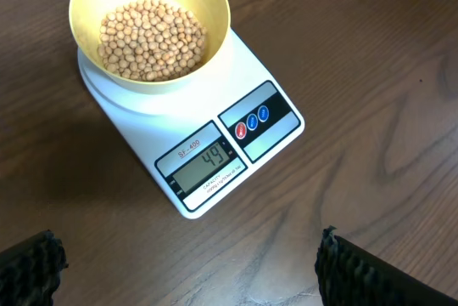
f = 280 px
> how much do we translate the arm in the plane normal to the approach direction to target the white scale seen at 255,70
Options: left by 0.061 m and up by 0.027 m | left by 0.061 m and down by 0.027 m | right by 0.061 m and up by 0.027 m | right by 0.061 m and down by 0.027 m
right by 0.061 m and up by 0.027 m
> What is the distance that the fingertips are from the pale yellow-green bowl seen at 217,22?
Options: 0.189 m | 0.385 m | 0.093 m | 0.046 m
0.189 m
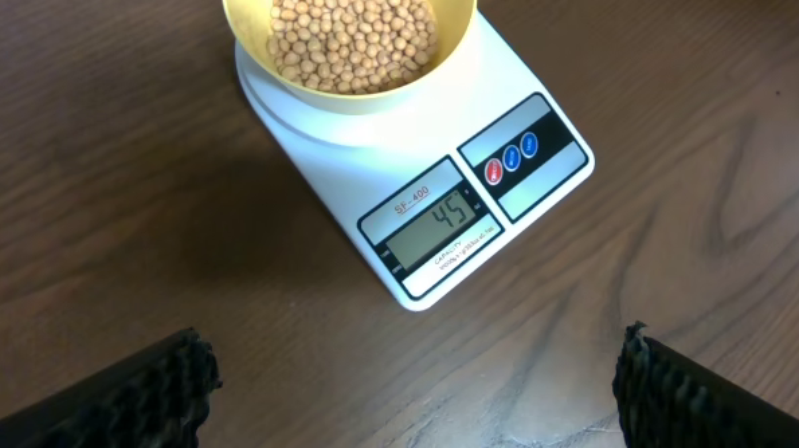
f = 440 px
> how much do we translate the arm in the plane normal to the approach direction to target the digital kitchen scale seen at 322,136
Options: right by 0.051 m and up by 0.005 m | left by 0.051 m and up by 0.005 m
left by 0.051 m and up by 0.005 m
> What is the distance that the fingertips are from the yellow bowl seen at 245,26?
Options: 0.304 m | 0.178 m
0.178 m
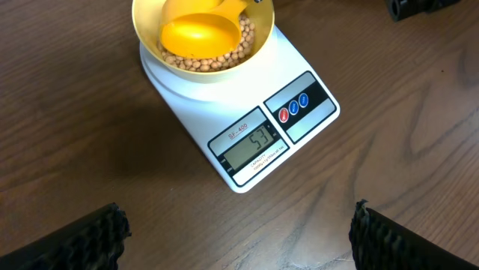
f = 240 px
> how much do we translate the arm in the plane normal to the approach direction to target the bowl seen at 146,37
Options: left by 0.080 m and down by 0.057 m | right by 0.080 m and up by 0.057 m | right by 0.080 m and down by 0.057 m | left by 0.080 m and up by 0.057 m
left by 0.080 m and up by 0.057 m
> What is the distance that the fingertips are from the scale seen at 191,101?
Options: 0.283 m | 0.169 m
0.169 m
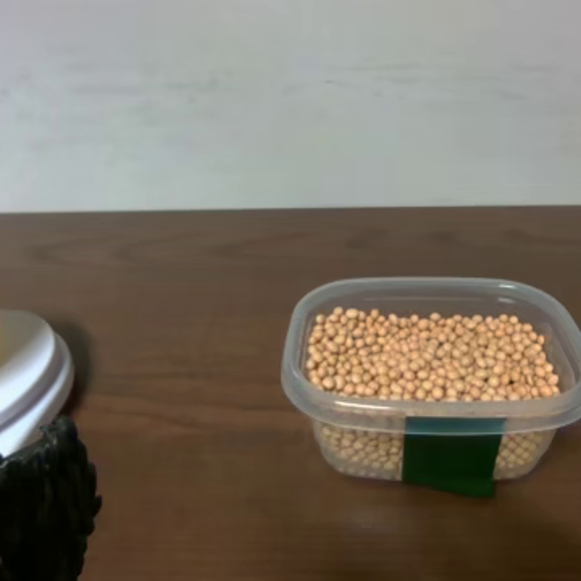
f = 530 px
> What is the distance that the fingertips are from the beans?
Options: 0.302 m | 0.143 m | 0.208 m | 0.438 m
0.208 m
